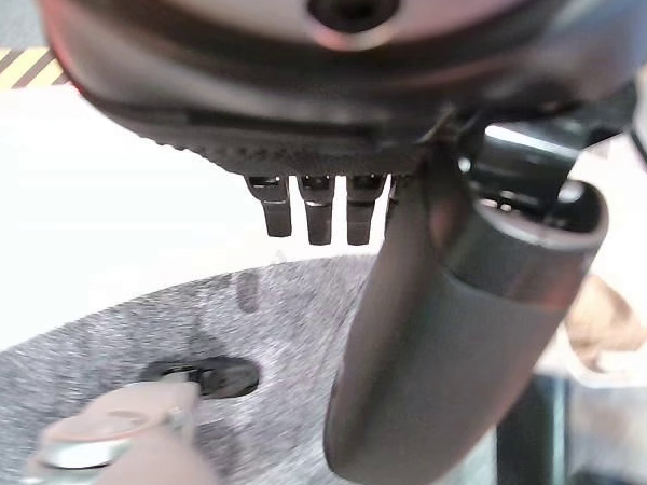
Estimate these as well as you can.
Operator: Nearer to camera: the surface at (393, 303), or the surface at (102, 380)?
Robot: the surface at (393, 303)
Operator: Nearer to camera: the surface at (572, 64), or the surface at (388, 321)?
Robot: the surface at (572, 64)
Operator: What distance is the surface at (215, 111) from the camera at, in mm?
Robot: 58 mm
Operator: How far into the scene is the surface at (430, 68), counting from the camera, in mm?
Robot: 48 mm
Operator: depth of the surface at (427, 391)
Measure in mm.
Robot: 66 mm
Operator: I'm wondering how far the surface at (430, 68) is from the surface at (393, 303). Measure in mm.
Robot: 42 mm
